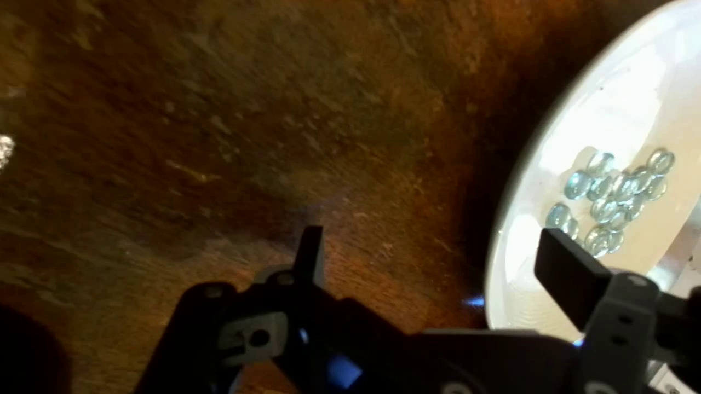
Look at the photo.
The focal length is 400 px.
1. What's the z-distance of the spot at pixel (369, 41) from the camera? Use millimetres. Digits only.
141
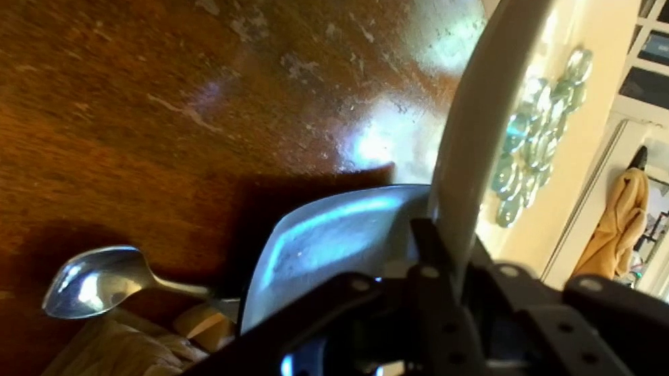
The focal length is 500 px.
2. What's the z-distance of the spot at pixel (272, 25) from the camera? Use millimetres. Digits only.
268
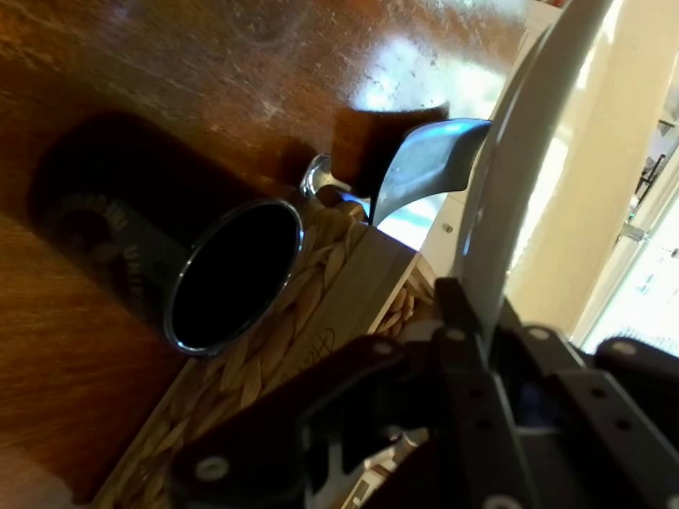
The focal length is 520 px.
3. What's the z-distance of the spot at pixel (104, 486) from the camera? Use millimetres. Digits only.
402
